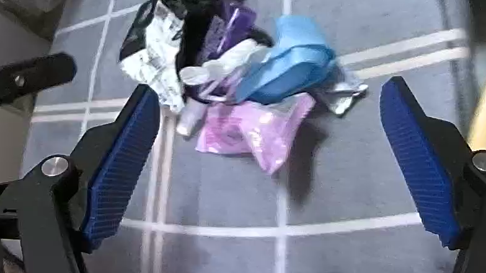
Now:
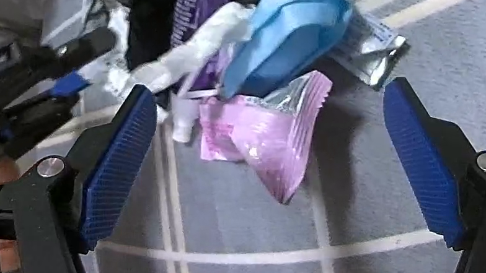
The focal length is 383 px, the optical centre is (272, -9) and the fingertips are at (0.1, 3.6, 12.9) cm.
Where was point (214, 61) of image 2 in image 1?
[232, 76]
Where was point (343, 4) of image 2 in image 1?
[331, 55]
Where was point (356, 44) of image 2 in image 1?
[332, 84]
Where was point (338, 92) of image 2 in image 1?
[312, 115]
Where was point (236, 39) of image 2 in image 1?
[256, 61]
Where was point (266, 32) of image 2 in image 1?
[278, 61]
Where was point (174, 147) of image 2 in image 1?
[174, 138]
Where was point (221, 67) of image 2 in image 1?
[230, 83]
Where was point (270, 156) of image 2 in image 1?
[266, 143]
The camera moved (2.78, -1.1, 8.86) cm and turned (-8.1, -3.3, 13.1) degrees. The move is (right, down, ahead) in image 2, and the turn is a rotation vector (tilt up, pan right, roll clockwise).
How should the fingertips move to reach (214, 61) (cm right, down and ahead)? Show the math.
In image 1: (232, 76)
Lens distortion: small
Corrected for the turn = (232, 76) rotated by (8.1, 3.3, -13.1) degrees = (268, 25)
Disparity in x = 268 - 214 = 54 px
Pixels from centre = 268 - 272 = -4 px
Depth = (focal length * move right - pixels from centre * move ahead) / disparity = (383 * 2.78 - (-4) * 8.86) / 54 = (1064.74 - (-35.44)) / 54 = 1100.18 / 54 = 20.4 cm
Right of the camera = (x - centre x) * depth / focal length = (214 - 272) * 20.4 / 383 = -3.1 cm
Down from the camera = (y - centre y) * depth / focal length = (61 - (-9)) * 20.4 / 383 = 3.7 cm
Offset = (right, down, depth) - fingertips = (-3.1, 3.7, 20.4) - (0.1, 3.6, 12.9) = (-3.2, 0.1, 7.5) cm
Would the fingertips close on that exact spot? no
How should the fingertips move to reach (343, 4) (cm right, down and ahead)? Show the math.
In image 1: (331, 55)
Lens distortion: small
Corrected for the turn = (331, 55) rotated by (8.1, 3.3, -13.1) degrees = (360, -16)
Disparity in y = -16 - 4 = -20 px
Pixels from centre = -16 - (-9) = -7 px
Depth = (focal length * move down - pixels from centre * move ahead) / disparity = (383 * (-1.1) - (-7) * 8.86) / (-20) = (-421.3 - (-62.02)) / (-20) = -359.28 / (-20) = 18.0 cm
Right of the camera = (x - centre x) * depth / focal length = (343 - 272) * 18.0 / 383 = 3.3 cm
Down from the camera = (y - centre y) * depth / focal length = (4 - (-9)) * 18.0 / 383 = 0.6 cm
Offset = (right, down, depth) - fingertips = (3.3, 0.6, 18.0) - (0.1, 3.6, 12.9) = (3.2, -3.0, 5.1) cm
Would the fingertips close on that exact spot? no
